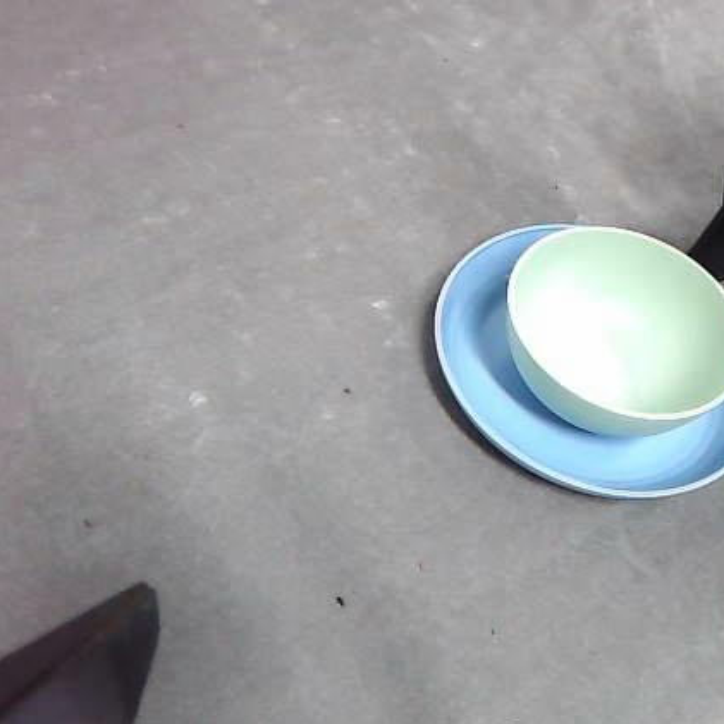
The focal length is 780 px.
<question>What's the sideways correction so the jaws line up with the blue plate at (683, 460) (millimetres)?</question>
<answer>right: 131 mm</answer>
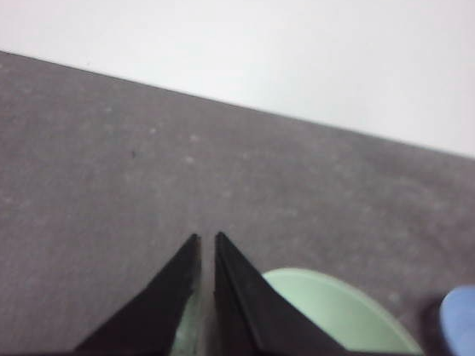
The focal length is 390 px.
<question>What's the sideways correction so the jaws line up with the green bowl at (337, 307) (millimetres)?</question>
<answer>right: 102 mm</answer>
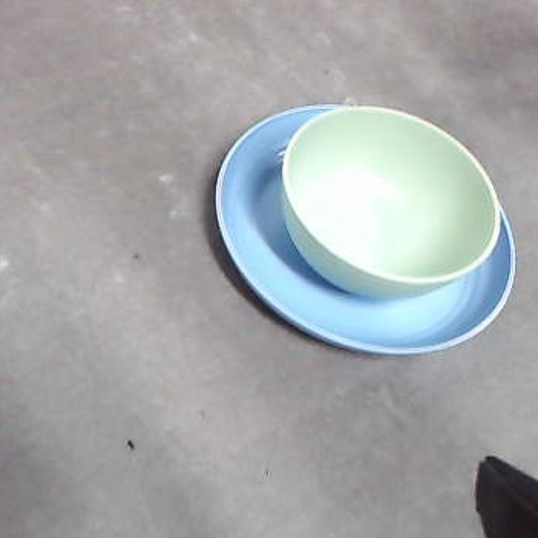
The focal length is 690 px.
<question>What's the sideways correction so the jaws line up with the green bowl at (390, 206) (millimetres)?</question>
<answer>right: 115 mm</answer>
